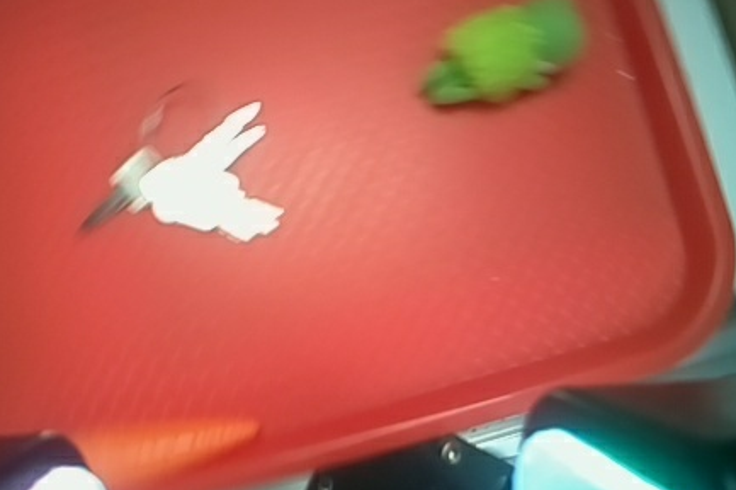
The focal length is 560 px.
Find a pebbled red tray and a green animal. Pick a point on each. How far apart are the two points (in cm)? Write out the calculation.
Pebbled red tray: at (466, 261), depth ≈ 27.5 cm
Green animal: at (503, 51), depth ≈ 25.1 cm
Gap across the image ≈ 9.5 cm
Depth gap = 27.5 - 25.1 = 2.4 cm
Straight-line distance = sqrt(gap across the image^2 + depth gap^2) = sqrt(9.5^2 + 2.4^2) = 9.8 cm
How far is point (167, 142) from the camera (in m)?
0.28
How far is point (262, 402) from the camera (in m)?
0.27
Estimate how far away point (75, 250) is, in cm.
28.2
